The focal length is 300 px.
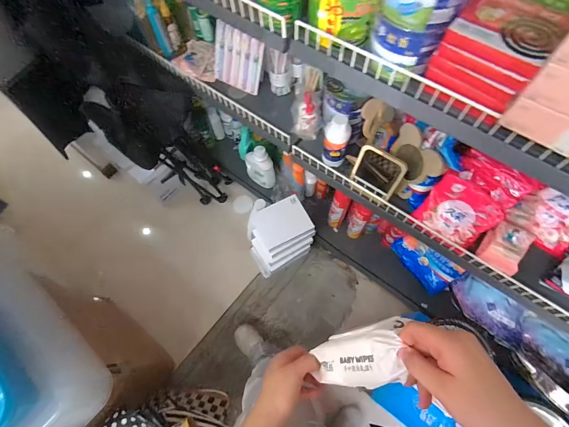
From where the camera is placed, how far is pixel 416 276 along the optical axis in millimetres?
1101

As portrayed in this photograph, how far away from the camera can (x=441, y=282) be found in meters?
1.041

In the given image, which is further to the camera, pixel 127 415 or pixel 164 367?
pixel 164 367

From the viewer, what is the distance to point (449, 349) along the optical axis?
0.276 metres

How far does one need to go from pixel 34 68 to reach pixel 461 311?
1.605 metres

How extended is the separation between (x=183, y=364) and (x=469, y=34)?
1273mm

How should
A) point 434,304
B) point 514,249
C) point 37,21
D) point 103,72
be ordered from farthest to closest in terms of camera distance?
point 434,304 > point 103,72 > point 37,21 > point 514,249

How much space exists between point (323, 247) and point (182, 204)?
69.0 cm

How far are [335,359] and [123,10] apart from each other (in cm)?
116.1

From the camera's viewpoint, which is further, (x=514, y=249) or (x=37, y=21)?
(x=37, y=21)

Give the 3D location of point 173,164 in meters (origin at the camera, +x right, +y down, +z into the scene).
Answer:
(-0.467, -0.208, 1.266)

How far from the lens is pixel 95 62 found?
3.203 feet

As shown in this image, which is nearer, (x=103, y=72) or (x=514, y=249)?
(x=514, y=249)

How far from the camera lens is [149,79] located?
1.087 meters

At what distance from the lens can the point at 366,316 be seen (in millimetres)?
1320

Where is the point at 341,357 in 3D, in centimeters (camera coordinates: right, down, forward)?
(7.0, 17.6, 36.8)

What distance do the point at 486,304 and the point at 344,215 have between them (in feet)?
1.872

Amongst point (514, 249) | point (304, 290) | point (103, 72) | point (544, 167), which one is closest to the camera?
point (544, 167)

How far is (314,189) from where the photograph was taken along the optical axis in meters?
1.238

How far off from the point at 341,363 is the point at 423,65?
50.4 centimetres

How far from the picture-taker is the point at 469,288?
1071 millimetres

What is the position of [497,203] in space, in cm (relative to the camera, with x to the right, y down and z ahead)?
(49.9, -2.4, 70.6)

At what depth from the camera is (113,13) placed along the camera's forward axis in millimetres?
943
